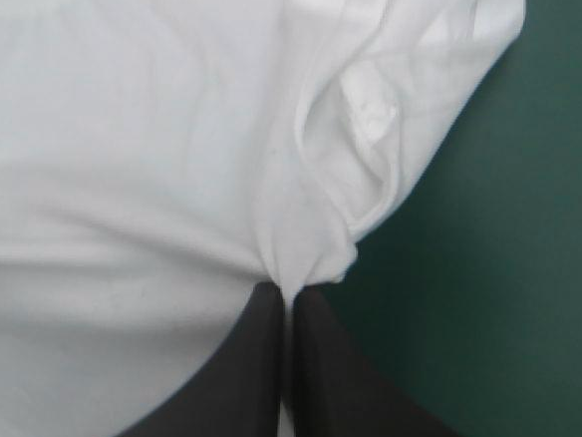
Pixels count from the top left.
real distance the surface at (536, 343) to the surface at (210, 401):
21 cm
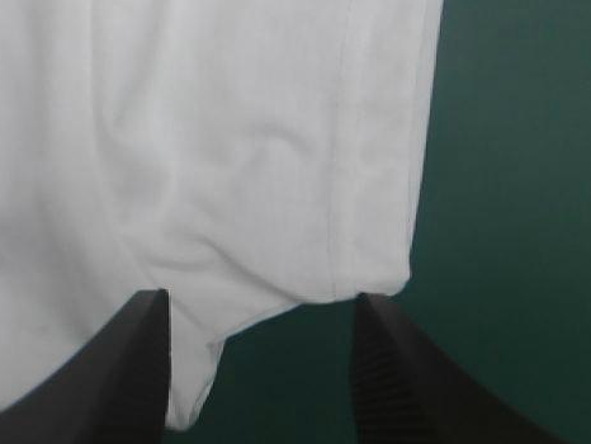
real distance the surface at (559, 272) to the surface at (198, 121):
12 cm
